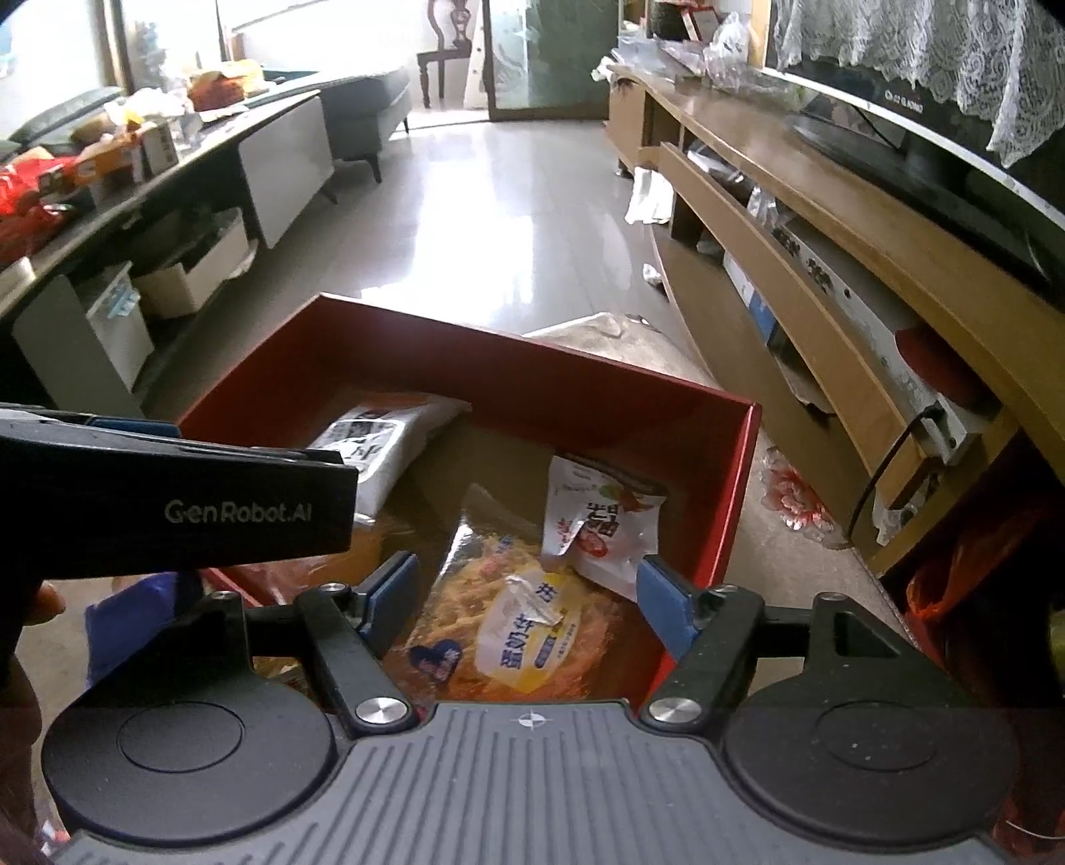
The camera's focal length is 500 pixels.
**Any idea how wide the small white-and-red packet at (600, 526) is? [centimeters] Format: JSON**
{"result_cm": 5.5}

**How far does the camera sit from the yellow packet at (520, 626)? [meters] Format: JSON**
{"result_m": 0.188}

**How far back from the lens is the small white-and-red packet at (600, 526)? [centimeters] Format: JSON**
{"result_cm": 21.9}

